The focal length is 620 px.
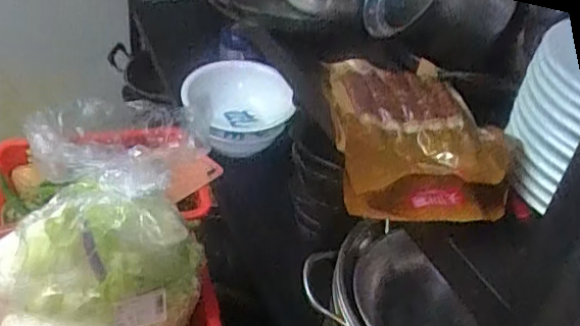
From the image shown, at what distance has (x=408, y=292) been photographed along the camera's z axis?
2.964 ft

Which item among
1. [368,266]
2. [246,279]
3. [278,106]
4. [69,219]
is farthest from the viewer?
[278,106]

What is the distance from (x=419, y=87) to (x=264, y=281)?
23.77 inches

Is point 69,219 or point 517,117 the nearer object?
point 517,117

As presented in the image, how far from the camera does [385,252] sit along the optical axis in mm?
763

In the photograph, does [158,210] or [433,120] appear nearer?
[433,120]

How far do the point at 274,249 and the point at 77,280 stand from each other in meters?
0.466

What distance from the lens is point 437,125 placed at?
0.581 m

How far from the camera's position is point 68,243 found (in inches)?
25.40

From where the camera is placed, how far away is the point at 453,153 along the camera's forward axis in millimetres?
553

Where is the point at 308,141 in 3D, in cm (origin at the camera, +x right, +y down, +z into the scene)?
(3.1, -3.6, 101.5)

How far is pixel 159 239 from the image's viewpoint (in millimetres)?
698

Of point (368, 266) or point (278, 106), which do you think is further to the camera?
point (278, 106)

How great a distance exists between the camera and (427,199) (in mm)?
507

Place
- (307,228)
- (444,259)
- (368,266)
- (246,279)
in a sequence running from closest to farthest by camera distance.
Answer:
1. (444,259)
2. (368,266)
3. (307,228)
4. (246,279)

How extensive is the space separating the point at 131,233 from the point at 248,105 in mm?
762

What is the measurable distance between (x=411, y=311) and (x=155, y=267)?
0.418 m

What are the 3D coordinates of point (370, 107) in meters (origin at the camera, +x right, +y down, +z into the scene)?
(0.076, -0.053, 0.585)

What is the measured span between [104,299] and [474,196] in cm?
39.7

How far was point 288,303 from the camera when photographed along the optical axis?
1142mm

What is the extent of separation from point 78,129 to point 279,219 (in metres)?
0.385

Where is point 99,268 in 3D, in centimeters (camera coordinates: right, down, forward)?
(-20.2, 11.2, 65.3)

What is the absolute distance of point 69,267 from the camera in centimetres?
64.7
